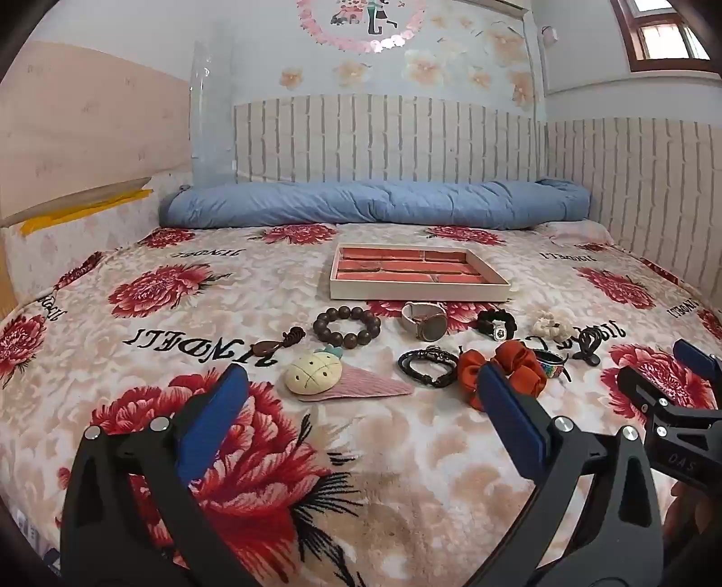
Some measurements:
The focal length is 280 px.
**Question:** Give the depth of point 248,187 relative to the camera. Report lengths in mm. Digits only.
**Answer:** 1083

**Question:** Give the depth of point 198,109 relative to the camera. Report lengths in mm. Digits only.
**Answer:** 1129

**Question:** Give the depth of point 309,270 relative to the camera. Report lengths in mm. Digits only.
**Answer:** 589

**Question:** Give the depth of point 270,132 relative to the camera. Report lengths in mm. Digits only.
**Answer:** 1268

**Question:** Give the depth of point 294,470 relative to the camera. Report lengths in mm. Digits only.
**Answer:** 183

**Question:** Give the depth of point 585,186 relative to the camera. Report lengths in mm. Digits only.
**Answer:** 1027

